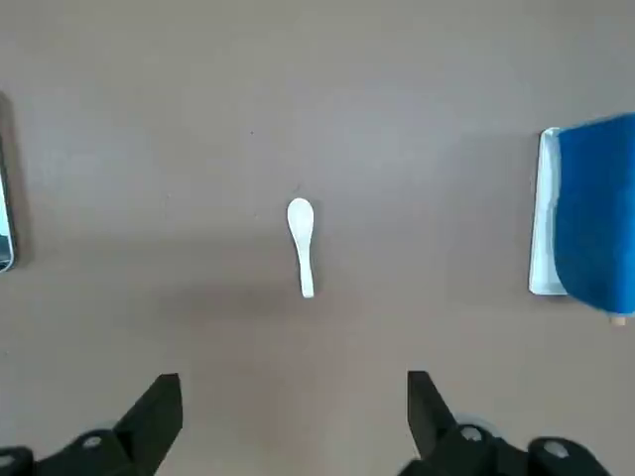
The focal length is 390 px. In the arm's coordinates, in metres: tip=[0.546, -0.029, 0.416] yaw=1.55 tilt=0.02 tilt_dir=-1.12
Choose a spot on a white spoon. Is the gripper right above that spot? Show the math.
White spoon: at (301, 210)
Where the gripper would land: (318, 242)
Gap right in the picture ~ -0.024 m
Gap up in the picture ~ 0.048 m
Picture right, in the arm's axes = (cos(yaw), sin(yaw)) = (cos(1.55), sin(1.55)) = (0.021, 1.000)
Picture up, in the arm's axes = (-sin(yaw), cos(yaw)) = (-1.000, 0.021)
Move = gap right * picture right + gap up * picture up = -0.024 * (0.021, 1.000) + 0.048 * (-1.000, 0.021) = (-0.049, -0.023) m
New position = tip + move = (0.546, -0.029) + (-0.049, -0.023) = (0.497, -0.052) m
Length of the move = sqrt((-0.049)**2 + (-0.023)**2) = 0.054 m
Lined up (within 0.02 m)? 0.054 >= 0.02, so no
